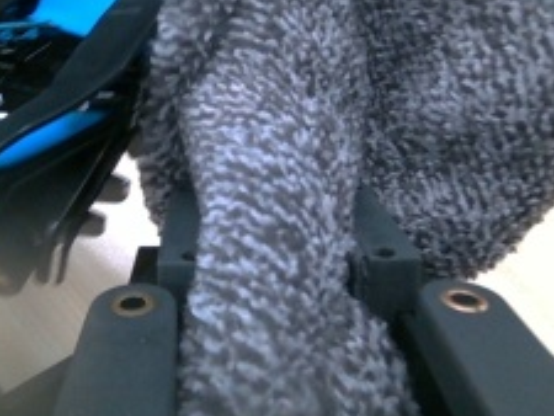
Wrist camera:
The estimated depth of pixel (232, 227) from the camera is 7.0 cm.
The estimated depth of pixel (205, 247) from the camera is 7.0 cm.
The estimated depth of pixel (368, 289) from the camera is 7.6 cm.
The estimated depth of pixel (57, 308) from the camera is 16.4 cm.
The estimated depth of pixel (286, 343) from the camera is 6.6 cm.
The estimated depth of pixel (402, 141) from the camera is 9.6 cm.
